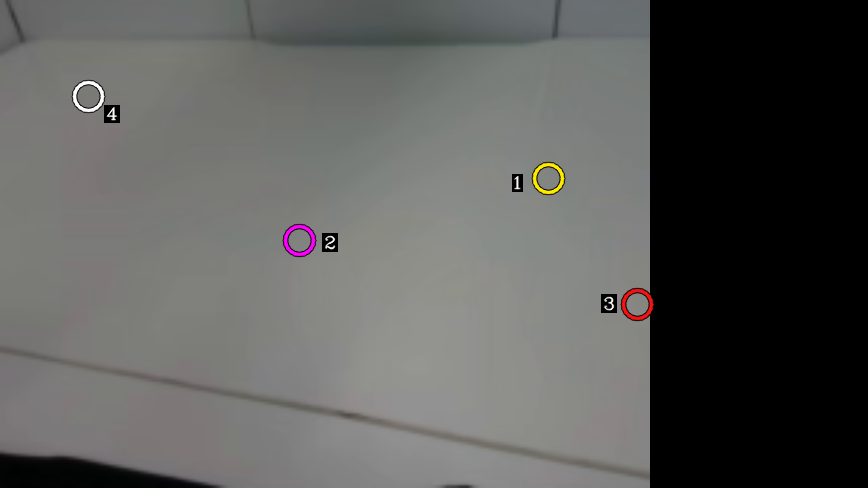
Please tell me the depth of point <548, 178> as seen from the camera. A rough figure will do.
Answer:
0.51 metres.
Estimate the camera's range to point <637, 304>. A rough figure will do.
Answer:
0.38 metres.
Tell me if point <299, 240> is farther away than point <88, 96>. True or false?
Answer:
False.
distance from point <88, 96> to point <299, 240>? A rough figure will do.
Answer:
0.44 metres.
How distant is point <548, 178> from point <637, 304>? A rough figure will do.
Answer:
0.16 metres.
